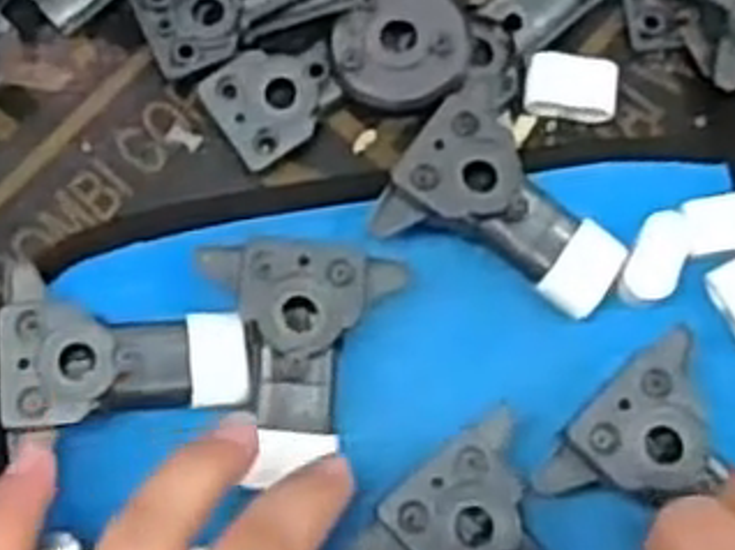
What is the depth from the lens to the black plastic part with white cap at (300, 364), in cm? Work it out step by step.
Edge pixels: (269, 238), (269, 487)
Physical size across the view ≈ 6.6 cm
Apparent size = 487 - 238 = 249 px
Focal length ≈ 1400 px
Depth = focal length × physical size / apparent size = 1400 × 6.6 / 249 = 37.1 cm
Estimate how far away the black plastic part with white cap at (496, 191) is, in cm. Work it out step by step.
Edge pixels: (397, 162), (626, 264)
Physical size across the view ≈ 7.0 cm
Apparent size = √((626 - 397)² + (264 - 162)²) = 251 px
Depth = focal length × physical size / apparent size = 1400 × 7.0 / 251 = 39.0 cm
